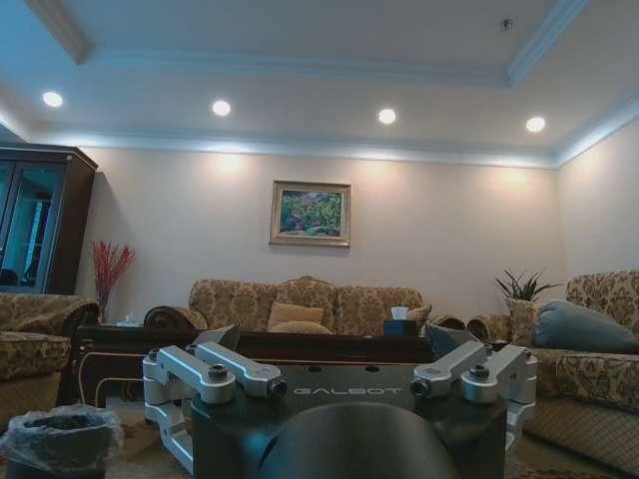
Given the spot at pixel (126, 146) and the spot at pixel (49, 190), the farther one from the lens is the spot at pixel (126, 146).
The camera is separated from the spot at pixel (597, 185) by 3.5m.
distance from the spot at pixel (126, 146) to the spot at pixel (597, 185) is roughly 4.5m
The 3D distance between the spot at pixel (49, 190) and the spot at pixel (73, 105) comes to 0.8m.
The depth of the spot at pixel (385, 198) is 3.9m.
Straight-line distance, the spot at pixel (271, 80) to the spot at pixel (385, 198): 1.6m.
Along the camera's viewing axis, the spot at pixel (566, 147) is 3.9m out.
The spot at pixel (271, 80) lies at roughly 3.2m from the camera.
